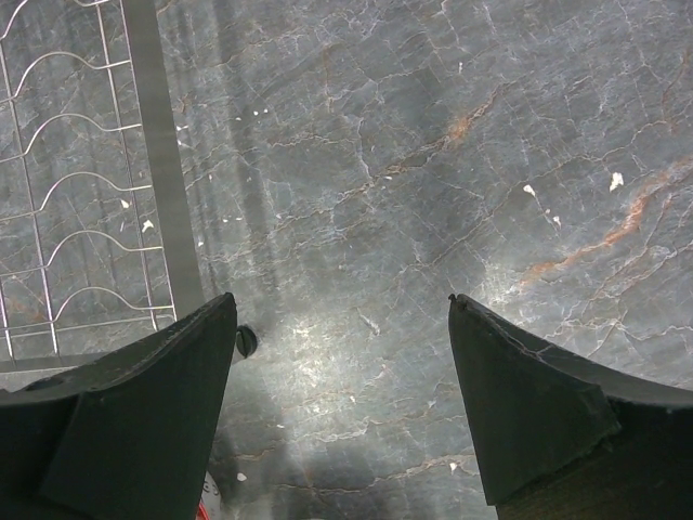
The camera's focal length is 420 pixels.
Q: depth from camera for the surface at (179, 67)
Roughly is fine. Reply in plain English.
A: The surface at (179, 67) is at a depth of 30 centimeters.
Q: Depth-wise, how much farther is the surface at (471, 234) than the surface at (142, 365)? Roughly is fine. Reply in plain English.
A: Relative to the surface at (142, 365), the surface at (471, 234) is further back by 18 centimeters.
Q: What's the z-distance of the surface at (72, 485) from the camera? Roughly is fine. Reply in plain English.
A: The estimated depth of the surface at (72, 485) from the camera is 6 centimeters.
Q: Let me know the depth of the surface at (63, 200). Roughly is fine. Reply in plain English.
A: The camera is separated from the surface at (63, 200) by 33 centimeters.
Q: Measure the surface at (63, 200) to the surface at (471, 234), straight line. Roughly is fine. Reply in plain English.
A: The vector from the surface at (63, 200) to the surface at (471, 234) has a length of 31 centimeters.
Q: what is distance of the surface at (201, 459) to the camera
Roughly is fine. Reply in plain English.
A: In this image, the depth of the surface at (201, 459) is roughly 11 centimeters.
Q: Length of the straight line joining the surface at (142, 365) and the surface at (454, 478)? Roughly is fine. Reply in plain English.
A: Measured point to point, the surface at (142, 365) and the surface at (454, 478) are 26 centimeters apart.
